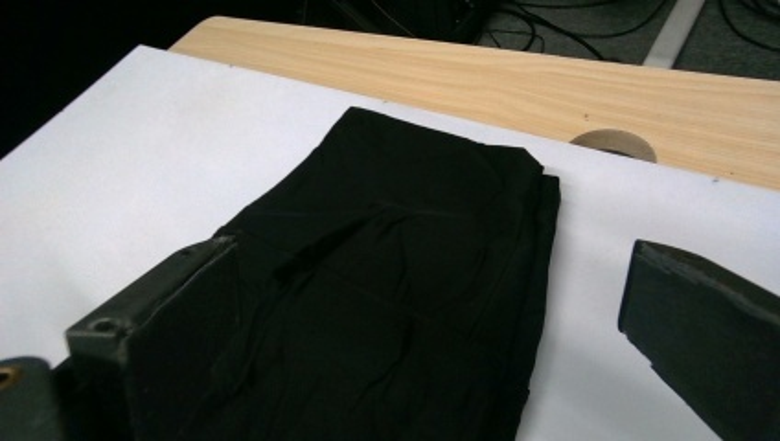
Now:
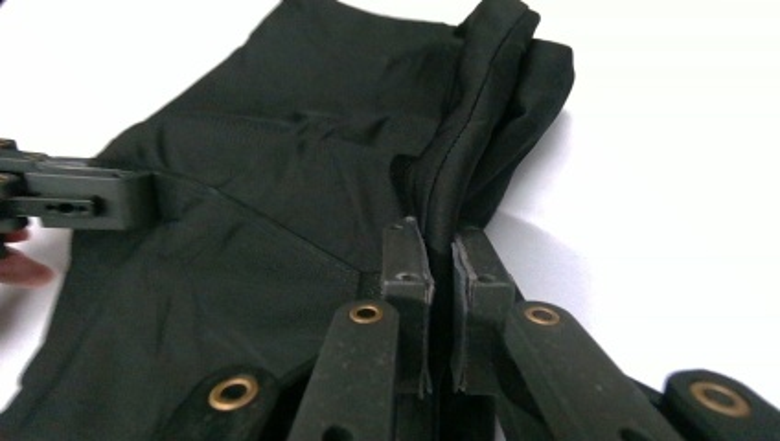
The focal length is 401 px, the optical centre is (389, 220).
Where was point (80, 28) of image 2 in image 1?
[170, 107]
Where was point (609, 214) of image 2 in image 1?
[574, 292]
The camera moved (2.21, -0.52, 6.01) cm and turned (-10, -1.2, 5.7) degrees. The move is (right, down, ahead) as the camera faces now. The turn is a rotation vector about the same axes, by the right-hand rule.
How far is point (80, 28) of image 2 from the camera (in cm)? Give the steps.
Same point in image 1: (170, 107)
Lens distortion: small
Without the rotation = (170, 107) rotated by (10, 1.2, -5.7) degrees = (153, 53)
Disparity in x = 153 - 80 = 73 px
Pixels from centre = 153 - 389 = -236 px
Depth = (focal length · move right - pixels from centre · move ahead) / disparity = (401 · 2.21 - (-236) · 6.01) / 73 = (886.21 - (-1418.36)) / 73 = 2304.57 / 73 = 31.6 cm
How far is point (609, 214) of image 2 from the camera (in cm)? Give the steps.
Same point in image 1: (574, 292)
Lens distortion: small
Without the rotation = (574, 292) rotated by (10, 1.2, -5.7) degrees = (585, 203)
Disparity in x = 585 - 609 = -24 px
Pixels from centre = 585 - 389 = 196 px
Depth = (focal length · move right - pixels from centre · move ahead) / disparity = (401 · 2.21 - 196 · 6.01) / (-24) = (886.21 - 1177.96) / (-24) = -291.75 / (-24) = 12.2 cm
